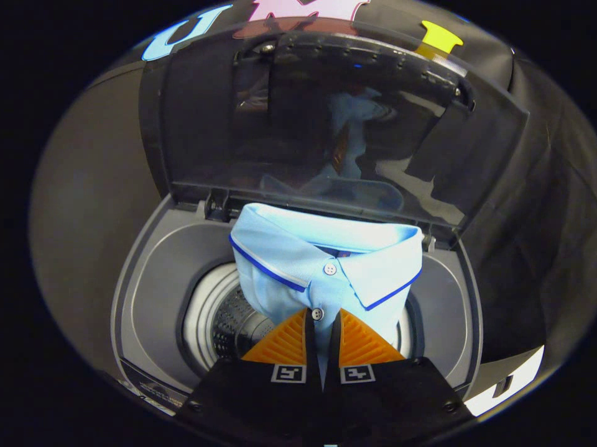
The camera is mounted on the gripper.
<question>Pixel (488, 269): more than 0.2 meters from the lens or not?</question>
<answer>Yes.</answer>
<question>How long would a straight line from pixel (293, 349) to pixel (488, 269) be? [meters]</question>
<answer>0.753</answer>
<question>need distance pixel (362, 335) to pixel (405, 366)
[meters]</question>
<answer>0.042</answer>
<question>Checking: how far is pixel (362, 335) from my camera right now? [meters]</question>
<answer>0.094</answer>
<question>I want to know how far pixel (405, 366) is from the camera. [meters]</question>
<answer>0.053</answer>
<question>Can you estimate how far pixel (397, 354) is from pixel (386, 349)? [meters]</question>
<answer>0.008</answer>
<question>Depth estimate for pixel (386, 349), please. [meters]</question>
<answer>0.076</answer>
